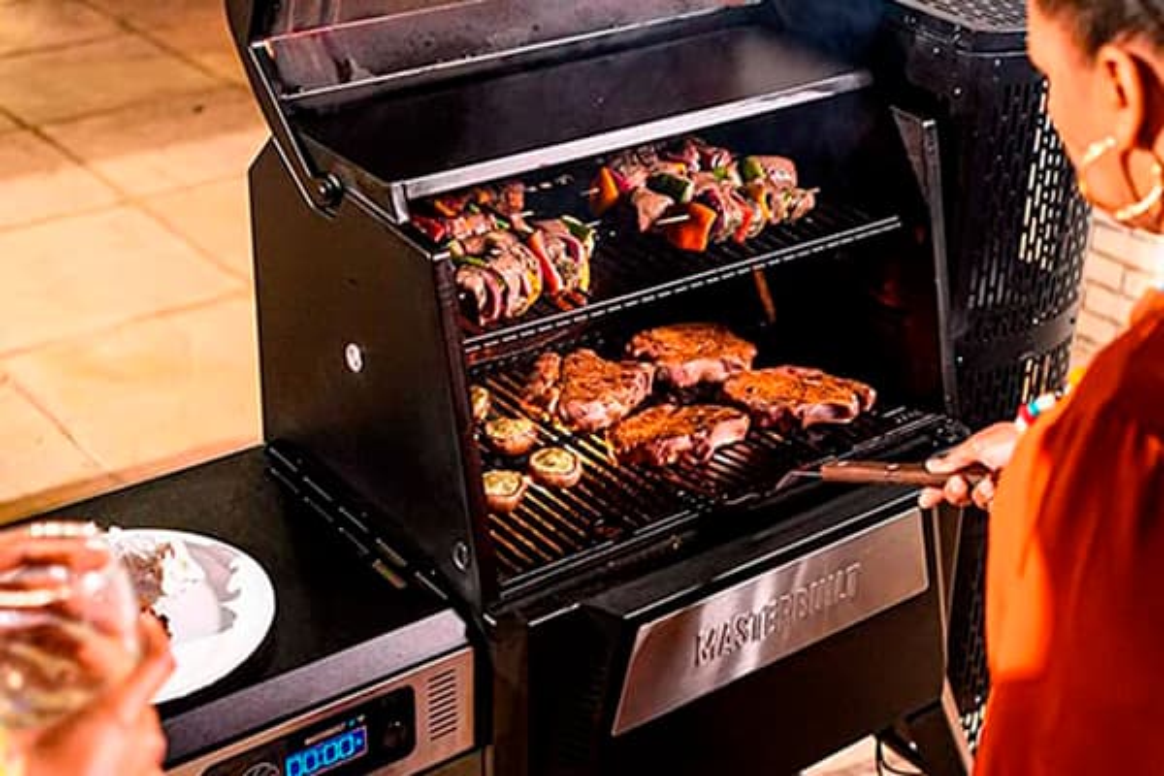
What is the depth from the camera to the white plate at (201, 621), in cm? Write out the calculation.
Edge pixels: (166, 529), (166, 703)
Actual size parallel to the image plane ≈ 19.8 cm
Apparent size = 703 - 529 = 174 px
Focal length ≈ 1740 px
Depth = focal length × actual size / apparent size = 1740 × 19.8 / 174 = 198.0 cm
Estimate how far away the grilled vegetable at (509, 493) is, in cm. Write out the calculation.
Edge pixels: (482, 483), (530, 483)
Actual size parallel to the image plane ≈ 6.0 cm
Apparent size = 530 - 482 = 48 px
Depth = focal length × actual size / apparent size = 1740 × 6.0 / 48 = 217.5 cm
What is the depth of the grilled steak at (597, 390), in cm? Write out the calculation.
Edge pixels: (523, 390), (652, 390)
Actual size parallel to the image plane ≈ 17.8 cm
Apparent size = 652 - 523 = 129 px
Depth = focal length × actual size / apparent size = 1740 × 17.8 / 129 = 240.1 cm
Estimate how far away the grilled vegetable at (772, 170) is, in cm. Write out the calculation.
Edge pixels: (739, 165), (798, 173)
Actual size parallel to the image plane ≈ 8.2 cm
Apparent size = √((798 - 739)² + (173 - 165)²) = 60 px
Depth = focal length × actual size / apparent size = 1740 × 8.2 / 60 = 237.8 cm
